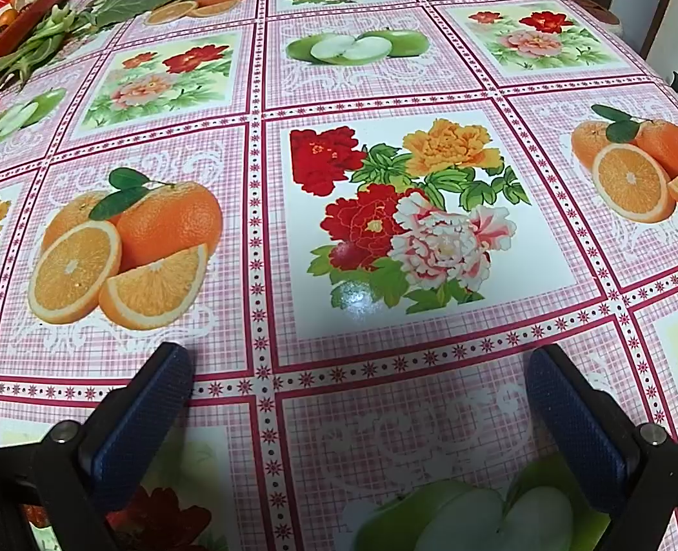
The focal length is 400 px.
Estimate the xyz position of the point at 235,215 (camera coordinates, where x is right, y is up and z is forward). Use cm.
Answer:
(-3.9, 2.2, 14.5)

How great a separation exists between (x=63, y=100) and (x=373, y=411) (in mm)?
260

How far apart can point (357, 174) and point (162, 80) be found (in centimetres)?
14.2

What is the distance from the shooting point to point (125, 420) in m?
0.075

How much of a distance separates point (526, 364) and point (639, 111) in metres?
0.166

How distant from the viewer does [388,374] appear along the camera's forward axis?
114 mm

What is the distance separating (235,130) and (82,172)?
0.082 m

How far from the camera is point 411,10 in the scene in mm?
232

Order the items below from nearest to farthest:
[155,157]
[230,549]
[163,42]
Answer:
[230,549] < [155,157] < [163,42]

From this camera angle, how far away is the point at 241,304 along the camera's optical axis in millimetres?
127

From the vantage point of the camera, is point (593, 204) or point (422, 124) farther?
point (422, 124)

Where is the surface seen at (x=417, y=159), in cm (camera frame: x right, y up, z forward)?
(3.2, 4.8, 15.6)

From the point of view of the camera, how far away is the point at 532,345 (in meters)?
0.114

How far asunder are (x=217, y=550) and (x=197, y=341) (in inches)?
2.57

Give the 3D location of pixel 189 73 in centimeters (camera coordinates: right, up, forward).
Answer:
(-9.0, 11.6, 20.0)

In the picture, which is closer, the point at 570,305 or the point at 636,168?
the point at 570,305

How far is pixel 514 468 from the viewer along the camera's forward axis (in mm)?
96

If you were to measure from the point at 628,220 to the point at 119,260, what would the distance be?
0.203 m

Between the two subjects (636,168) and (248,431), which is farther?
(636,168)

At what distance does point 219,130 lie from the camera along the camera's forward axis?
6.72 inches

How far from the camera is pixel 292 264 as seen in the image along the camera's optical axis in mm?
134

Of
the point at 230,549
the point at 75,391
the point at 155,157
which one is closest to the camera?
the point at 230,549

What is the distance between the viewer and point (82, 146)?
17.1 cm
